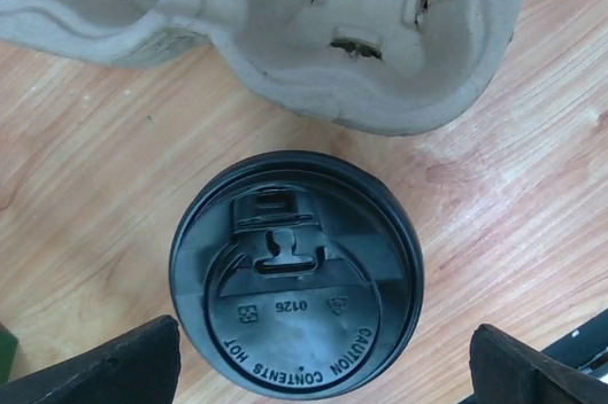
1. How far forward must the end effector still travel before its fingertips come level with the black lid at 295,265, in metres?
0.024 metres.
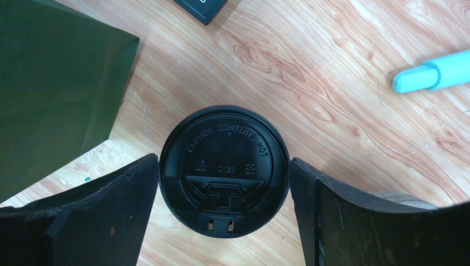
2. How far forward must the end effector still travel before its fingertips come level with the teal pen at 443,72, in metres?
0.110 metres.
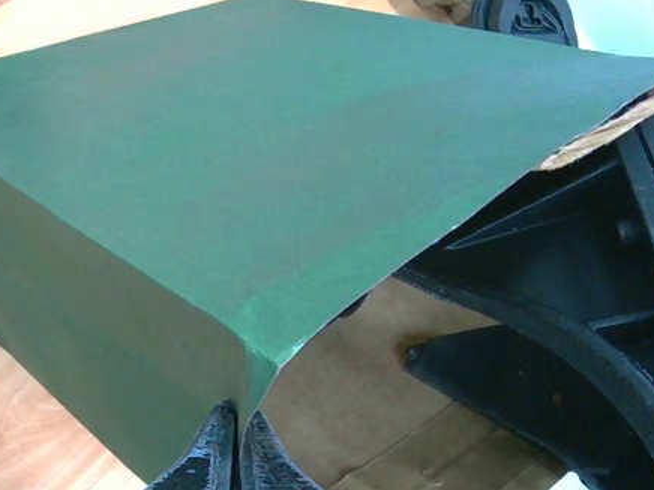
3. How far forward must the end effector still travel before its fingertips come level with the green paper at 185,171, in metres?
0.066 metres.
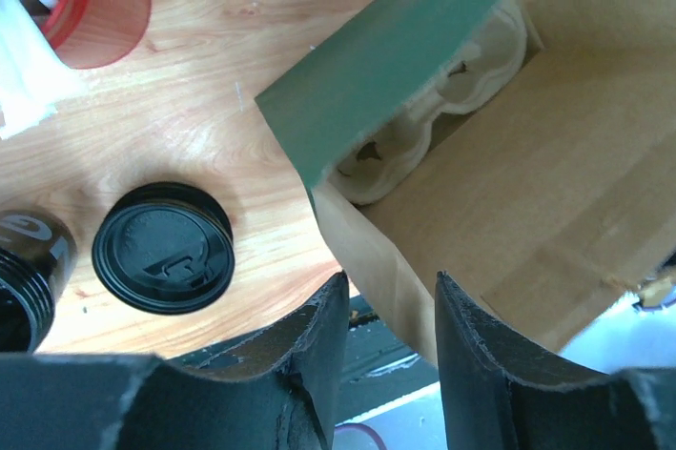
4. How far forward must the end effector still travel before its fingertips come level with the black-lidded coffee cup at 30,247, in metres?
0.070 metres.
